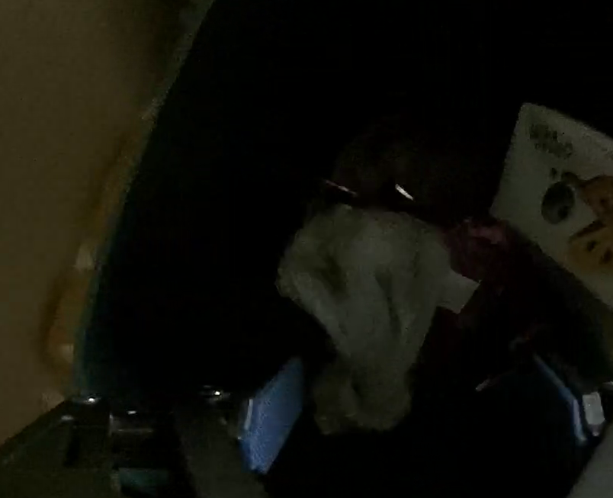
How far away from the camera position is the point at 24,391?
455 mm

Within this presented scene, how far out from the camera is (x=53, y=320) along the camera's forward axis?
0.431m

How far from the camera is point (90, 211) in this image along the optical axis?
1.445 feet

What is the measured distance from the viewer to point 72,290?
42.7 cm

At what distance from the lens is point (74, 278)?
42.8 centimetres

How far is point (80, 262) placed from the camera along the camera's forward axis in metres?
0.430

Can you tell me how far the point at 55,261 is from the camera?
1.424 feet

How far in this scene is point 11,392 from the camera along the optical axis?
1.499 ft

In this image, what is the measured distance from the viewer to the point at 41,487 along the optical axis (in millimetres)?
69
